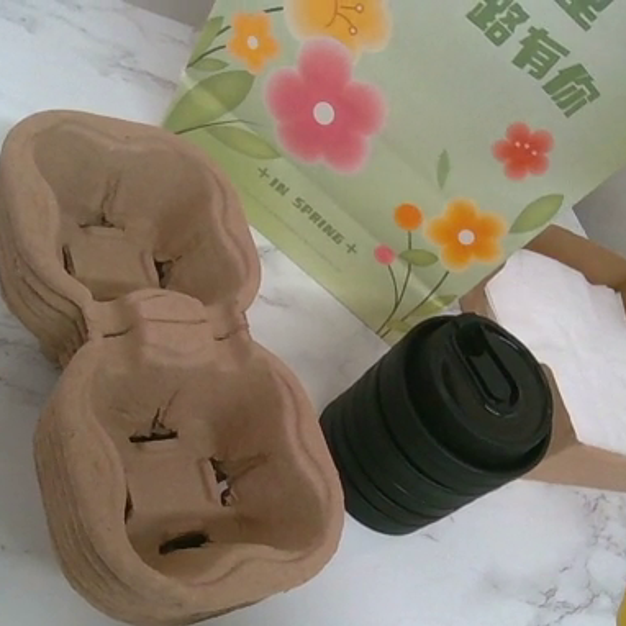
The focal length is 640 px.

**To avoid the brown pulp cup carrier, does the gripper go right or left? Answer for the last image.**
right

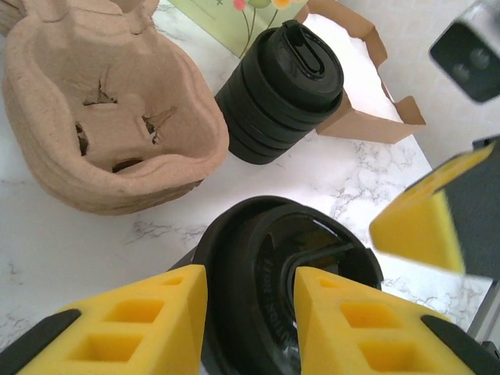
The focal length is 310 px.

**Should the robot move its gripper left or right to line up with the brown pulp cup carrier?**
left

